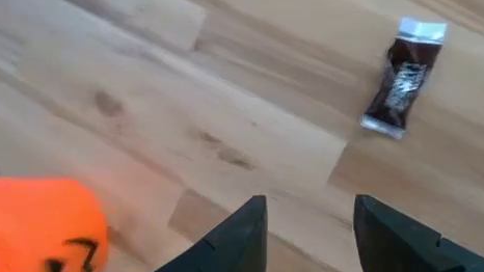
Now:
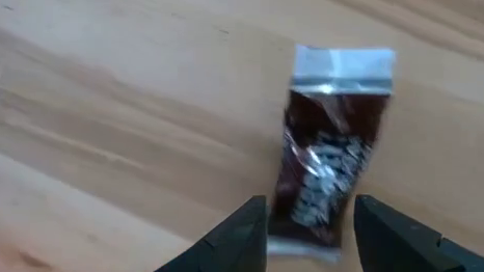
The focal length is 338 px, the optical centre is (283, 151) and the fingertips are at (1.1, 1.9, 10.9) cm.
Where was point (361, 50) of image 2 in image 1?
[429, 20]
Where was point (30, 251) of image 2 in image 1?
[210, 131]
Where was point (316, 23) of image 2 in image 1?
[404, 10]
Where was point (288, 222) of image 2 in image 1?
[379, 107]
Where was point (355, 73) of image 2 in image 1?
[425, 33]
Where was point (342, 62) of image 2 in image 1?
[421, 27]
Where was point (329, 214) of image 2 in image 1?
[405, 105]
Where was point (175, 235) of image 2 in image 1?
[312, 123]
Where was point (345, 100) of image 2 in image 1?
[420, 46]
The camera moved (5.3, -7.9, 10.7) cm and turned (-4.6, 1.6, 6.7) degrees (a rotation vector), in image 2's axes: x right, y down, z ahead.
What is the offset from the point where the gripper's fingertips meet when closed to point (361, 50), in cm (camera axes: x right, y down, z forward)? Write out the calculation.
Match in image 1: (429, 20)
Lens distortion: small
With the camera's turn undone = (429, 20) rotated by (4.6, -1.6, -6.7) degrees = (405, -27)
Parallax in y = -27 − 50 = -77 px
Pixels from centre = -27 − 151 = -178 px
Depth = (focal length × move down − pixels from centre × move ahead) ÷ parallax = (338 × (-7.9) − (-178) × 10.7) ÷ (-77) = (-2670.2 − (-1904.6)) ÷ (-77) = -765.6 ÷ (-77) = 9.9 cm
Right of the camera = (x − centre x) × depth ÷ focal length = (361 − 283) × 9.9 ÷ 338 = 2.3 cm
Down from the camera = (y − centre y) × depth ÷ focal length = (50 − 151) × 9.9 ÷ 338 = -3.0 cm
Offset = (right, down, depth) − fingertips = (2.3, -3.0, 9.9) − (1.1, 1.9, 10.9) = (1.2, -4.9, -1.0) cm
Would the fingertips close on that exact spot? no
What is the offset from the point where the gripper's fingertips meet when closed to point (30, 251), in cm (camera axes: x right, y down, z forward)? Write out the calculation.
Match in image 1: (210, 131)
Lens distortion: small
With the camera's turn undone = (210, 131) rotated by (4.6, -1.6, -6.7) degrees = (196, 113)
Parallax in x = 196 − 30 = 166 px
Pixels from centre = 196 − 283 = -87 px
Depth = (focal length × move right − pixels from centre × move ahead) ÷ parallax = (338 × 5.3 − (-87) × 10.7) ÷ 166 = (1791.4 − (-930.9)) ÷ 166 = 2722.3 ÷ 166 = 16.4 cm
Right of the camera ≈ -12.5 cm
Down from the camera ≈ 4.9 cm
Offset = (right, down, depth) − fingertips = (-12.5, 4.9, 16.4) − (1.1, 1.9, 10.9) = (-13.6, 3.0, 5.5) cm
Would the fingertips close on that exact spot? no
